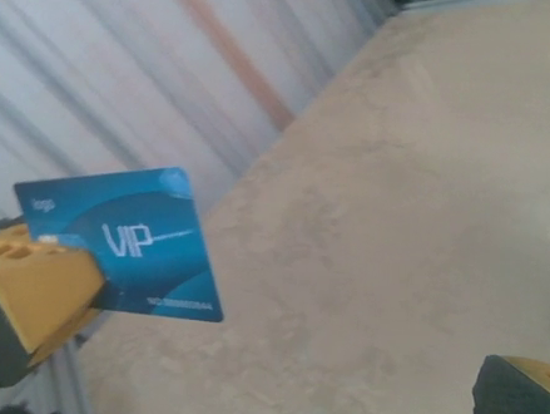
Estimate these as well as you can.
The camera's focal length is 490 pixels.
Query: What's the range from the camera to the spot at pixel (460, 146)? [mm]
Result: roughly 505 mm
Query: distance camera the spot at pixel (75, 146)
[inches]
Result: roughly 26.5 in
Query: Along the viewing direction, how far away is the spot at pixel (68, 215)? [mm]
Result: roughly 175 mm
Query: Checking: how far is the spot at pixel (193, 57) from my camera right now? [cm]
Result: roughly 72.8 cm
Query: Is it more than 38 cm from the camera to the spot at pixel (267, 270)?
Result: yes
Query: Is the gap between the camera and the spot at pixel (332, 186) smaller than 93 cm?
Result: yes
